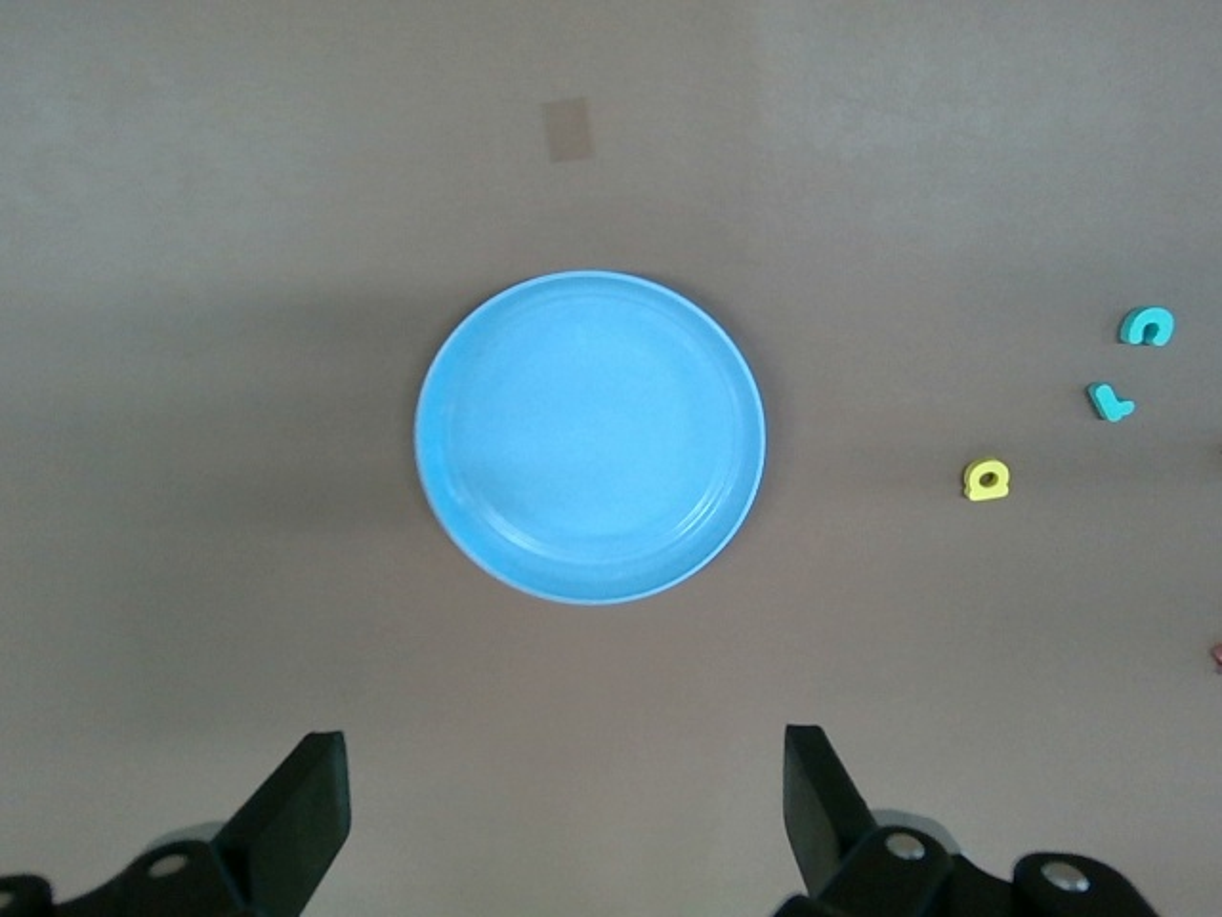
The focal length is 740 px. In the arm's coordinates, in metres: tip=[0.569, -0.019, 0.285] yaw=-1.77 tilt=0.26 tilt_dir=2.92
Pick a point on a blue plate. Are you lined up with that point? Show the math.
Blue plate: at (594, 436)
Spot straight below the gripper: (601, 409)
Offset right in the image ≈ -0.005 m
Offset up in the image ≈ -0.017 m
Image right, in the arm's axes = (cos(yaw), sin(yaw)) = (cos(-1.77), sin(-1.77)) = (-0.198, -0.980)
Image up, in the arm's axes = (-sin(yaw), cos(yaw)) = (0.980, -0.198)
Move = offset right × image right + offset up × image up = -0.005 × (-0.198, -0.980) + (-0.017) × (0.980, -0.198) = (-0.016, 0.008) m
Target = tip + move = (0.569, -0.019) + (-0.016, 0.008) = (0.553, -0.011) m
Distance to move = √((-0.016)² + 0.008²) = 0.018 m
Lined up (within 0.02 m)? 0.018 < 0.02, so yes
